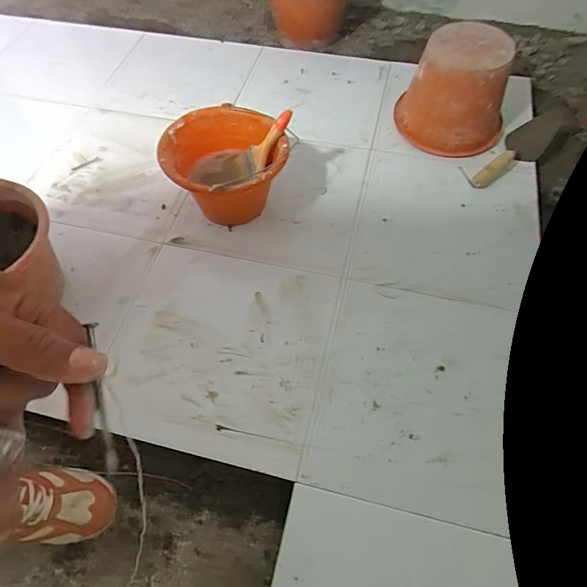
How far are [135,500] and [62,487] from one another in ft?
0.387

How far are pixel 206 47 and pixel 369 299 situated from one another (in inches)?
41.03

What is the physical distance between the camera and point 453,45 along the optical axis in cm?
98.2

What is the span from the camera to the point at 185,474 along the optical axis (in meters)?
0.720

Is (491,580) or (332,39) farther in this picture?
(332,39)

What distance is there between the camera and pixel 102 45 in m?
1.413

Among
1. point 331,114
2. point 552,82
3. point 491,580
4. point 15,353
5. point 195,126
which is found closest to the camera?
point 15,353

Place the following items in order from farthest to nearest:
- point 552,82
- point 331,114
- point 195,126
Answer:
point 552,82, point 331,114, point 195,126

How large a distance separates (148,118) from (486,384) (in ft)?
3.429

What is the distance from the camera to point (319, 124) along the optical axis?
3.848ft

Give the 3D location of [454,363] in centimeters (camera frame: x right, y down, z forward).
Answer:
(29.8, 13.0, 78.4)

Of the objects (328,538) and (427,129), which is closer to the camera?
(328,538)

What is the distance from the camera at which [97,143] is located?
1121 mm

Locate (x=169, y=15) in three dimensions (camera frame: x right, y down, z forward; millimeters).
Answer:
(-478, -1073, 1627)

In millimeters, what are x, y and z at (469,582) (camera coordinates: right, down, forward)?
(259, 426, 622)

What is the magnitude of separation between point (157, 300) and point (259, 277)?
21.2 centimetres

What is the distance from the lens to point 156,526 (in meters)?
0.696

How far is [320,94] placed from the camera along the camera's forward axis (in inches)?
48.22

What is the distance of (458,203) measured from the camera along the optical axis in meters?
0.999

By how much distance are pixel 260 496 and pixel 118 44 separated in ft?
4.779

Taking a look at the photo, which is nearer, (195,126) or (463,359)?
(463,359)

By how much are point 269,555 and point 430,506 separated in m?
0.267

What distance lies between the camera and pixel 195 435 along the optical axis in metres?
0.727
